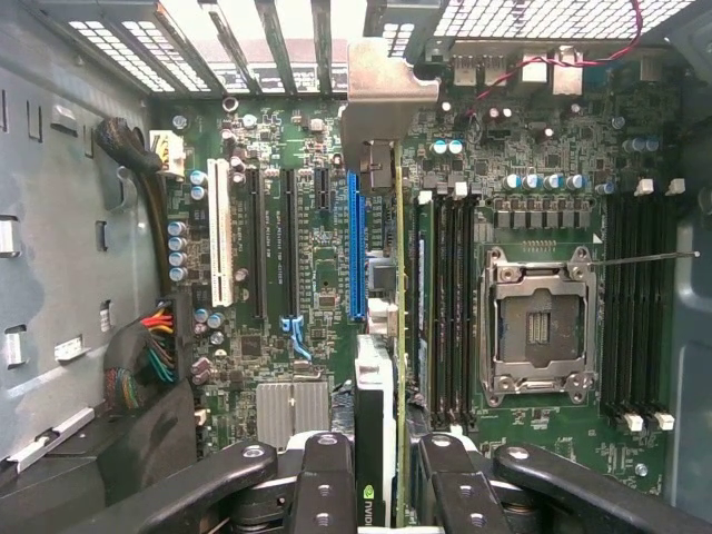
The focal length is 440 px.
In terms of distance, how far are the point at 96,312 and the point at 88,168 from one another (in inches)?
2.60

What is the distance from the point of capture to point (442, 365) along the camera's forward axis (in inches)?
10.88

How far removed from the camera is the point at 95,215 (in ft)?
0.664

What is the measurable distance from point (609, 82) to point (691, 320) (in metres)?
0.158

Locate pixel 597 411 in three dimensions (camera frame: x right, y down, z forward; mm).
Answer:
(161, 92, 287)

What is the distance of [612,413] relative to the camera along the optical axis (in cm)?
28.0

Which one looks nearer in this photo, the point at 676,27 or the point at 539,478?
the point at 539,478

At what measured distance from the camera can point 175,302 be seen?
24.9 centimetres

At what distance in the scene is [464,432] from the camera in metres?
0.275

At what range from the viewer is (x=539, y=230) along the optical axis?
276 millimetres

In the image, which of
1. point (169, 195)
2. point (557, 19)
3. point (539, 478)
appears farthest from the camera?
point (169, 195)

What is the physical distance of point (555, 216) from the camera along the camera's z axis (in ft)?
0.887

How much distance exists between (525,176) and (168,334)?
0.765 ft

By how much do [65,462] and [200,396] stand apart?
4.60 inches

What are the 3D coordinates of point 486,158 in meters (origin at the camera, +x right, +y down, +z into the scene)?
(0.082, -0.070, 0.271)

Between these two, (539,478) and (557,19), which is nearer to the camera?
(539,478)

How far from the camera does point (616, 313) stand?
0.920ft

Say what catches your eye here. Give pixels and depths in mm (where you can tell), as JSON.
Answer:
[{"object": "motherboard", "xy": [290, 279], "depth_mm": 270}, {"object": "gpu", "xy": [377, 379]}]
